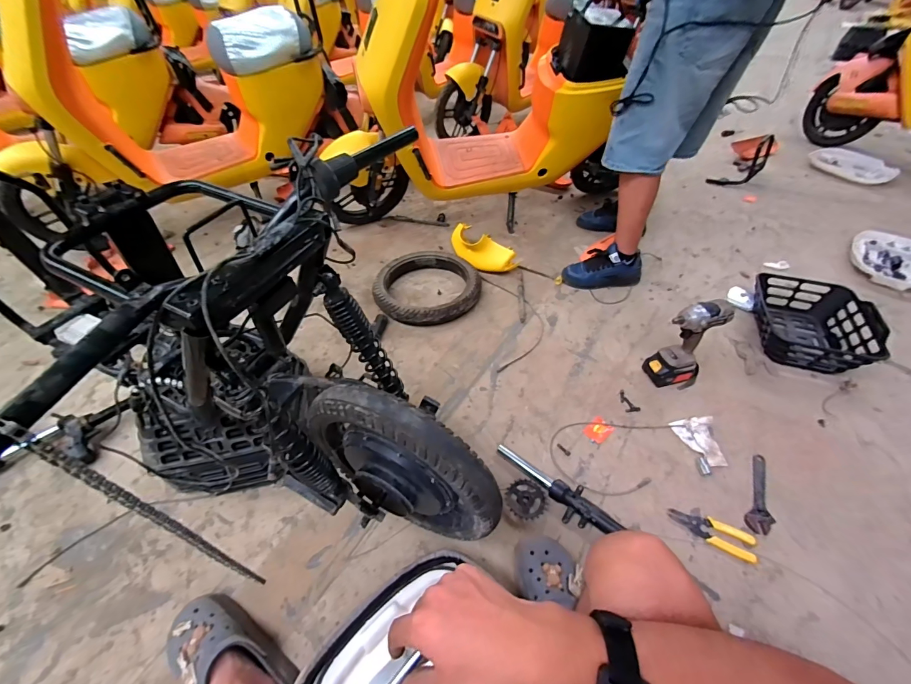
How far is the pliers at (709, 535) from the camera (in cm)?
79.4
